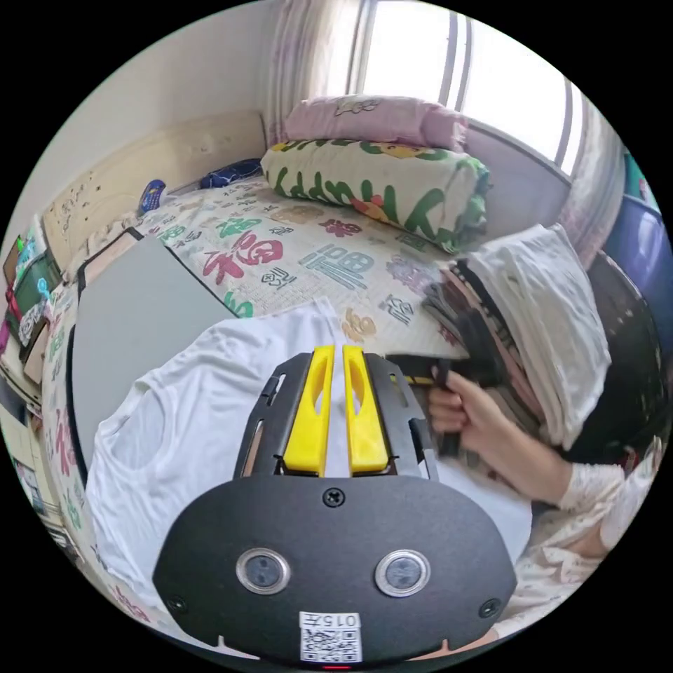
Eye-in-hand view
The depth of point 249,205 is 64.2 centimeters.
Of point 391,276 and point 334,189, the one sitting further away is point 334,189.
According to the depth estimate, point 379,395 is 8.4 centimeters from the camera.
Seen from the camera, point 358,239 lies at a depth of 50.5 centimeters.
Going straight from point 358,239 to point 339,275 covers 18.9 centimeters.
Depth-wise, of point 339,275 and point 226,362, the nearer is point 226,362.
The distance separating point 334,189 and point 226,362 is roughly 64.2 centimeters.
